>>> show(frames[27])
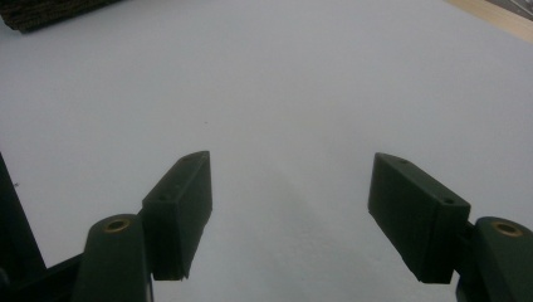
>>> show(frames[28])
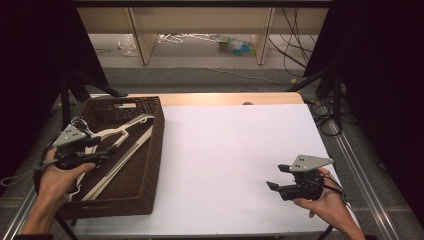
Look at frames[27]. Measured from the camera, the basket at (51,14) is 30.0 cm away.
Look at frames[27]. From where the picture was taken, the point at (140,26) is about 31.2 cm away.
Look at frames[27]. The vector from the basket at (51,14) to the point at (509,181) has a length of 47.4 cm.
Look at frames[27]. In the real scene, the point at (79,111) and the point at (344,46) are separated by 27.4 cm, point to point.
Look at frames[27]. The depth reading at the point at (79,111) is 24.5 cm.
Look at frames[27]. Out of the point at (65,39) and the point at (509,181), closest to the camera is the point at (509,181).
